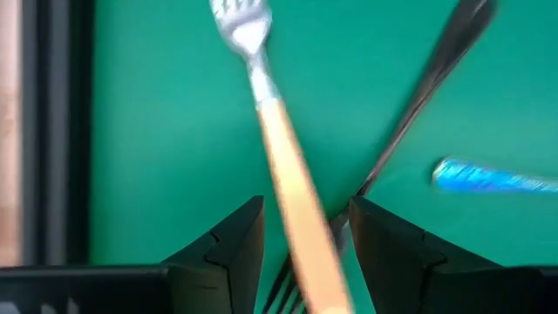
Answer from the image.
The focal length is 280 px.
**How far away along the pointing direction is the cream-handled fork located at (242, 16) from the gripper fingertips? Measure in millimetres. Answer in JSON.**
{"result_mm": 62}

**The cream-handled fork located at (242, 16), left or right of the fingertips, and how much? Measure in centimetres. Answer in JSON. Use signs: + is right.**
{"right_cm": -3}

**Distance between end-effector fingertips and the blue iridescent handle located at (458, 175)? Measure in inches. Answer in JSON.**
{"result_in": 4}

